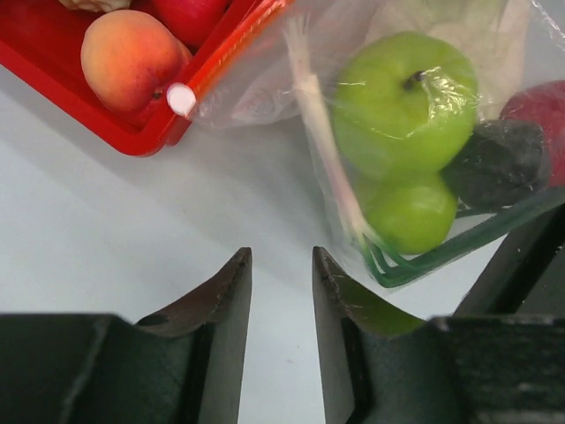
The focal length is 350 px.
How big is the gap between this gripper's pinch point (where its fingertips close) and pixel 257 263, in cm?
16.0

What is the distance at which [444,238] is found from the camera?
0.24m

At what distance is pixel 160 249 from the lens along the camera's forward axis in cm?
30.8

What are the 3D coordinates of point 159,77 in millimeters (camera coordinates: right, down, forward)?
(-88, -96, 239)

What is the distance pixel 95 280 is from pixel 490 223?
1.064ft

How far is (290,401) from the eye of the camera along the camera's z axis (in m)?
0.31

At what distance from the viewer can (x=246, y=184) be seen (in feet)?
1.00

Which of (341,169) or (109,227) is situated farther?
(109,227)

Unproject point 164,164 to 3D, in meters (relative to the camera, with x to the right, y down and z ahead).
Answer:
(-0.107, -0.044, 0.305)

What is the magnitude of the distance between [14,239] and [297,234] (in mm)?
258

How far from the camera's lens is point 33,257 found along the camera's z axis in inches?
12.23

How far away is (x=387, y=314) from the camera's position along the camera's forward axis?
8.1cm

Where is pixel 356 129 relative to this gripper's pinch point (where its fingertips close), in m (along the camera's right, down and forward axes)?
(0.040, -0.064, 0.038)

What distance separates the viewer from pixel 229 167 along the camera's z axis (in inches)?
11.96

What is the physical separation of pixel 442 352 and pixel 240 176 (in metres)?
0.28

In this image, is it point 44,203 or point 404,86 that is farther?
point 44,203

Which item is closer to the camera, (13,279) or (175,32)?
(175,32)

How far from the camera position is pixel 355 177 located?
209mm

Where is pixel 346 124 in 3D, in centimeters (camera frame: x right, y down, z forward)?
(3.3, -4.9, 18.8)

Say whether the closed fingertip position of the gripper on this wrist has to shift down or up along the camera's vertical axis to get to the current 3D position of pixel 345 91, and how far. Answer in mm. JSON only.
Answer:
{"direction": "up", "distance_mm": 84}

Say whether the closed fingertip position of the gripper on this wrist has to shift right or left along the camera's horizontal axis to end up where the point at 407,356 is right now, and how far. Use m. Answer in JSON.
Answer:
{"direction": "right", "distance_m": 0.016}

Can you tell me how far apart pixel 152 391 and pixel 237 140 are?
276mm

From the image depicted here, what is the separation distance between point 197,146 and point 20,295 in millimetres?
212

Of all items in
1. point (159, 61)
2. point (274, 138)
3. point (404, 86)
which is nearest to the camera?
point (404, 86)

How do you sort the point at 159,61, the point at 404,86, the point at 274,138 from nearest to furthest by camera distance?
1. the point at 404,86
2. the point at 159,61
3. the point at 274,138

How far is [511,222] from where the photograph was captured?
22.5 cm

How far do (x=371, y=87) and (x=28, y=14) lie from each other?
11.95 inches
